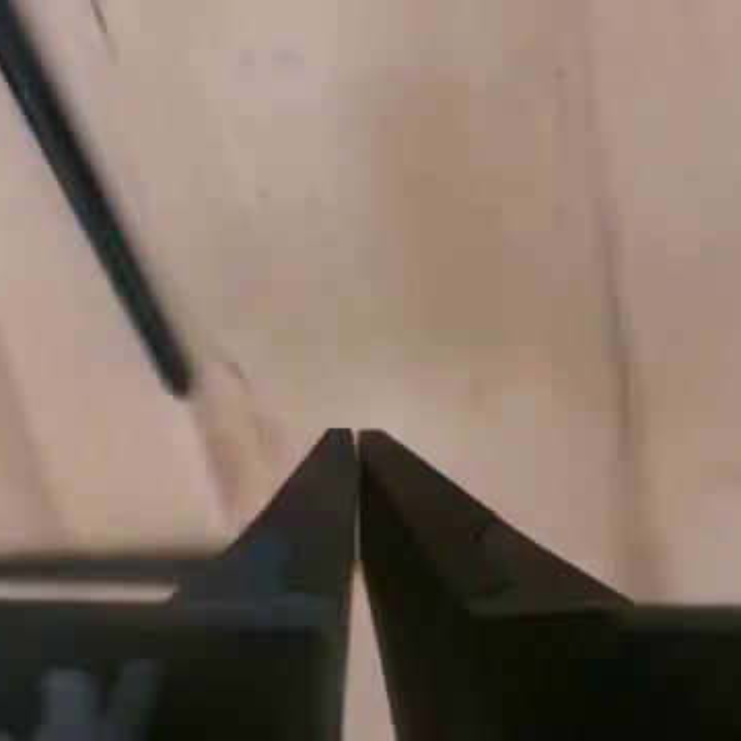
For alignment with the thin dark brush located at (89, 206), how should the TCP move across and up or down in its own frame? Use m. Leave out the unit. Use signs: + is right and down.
-0.054, -0.040
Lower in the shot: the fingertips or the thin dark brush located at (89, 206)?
the fingertips
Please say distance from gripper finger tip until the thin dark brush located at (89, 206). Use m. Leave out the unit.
0.082
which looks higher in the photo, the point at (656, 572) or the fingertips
the fingertips
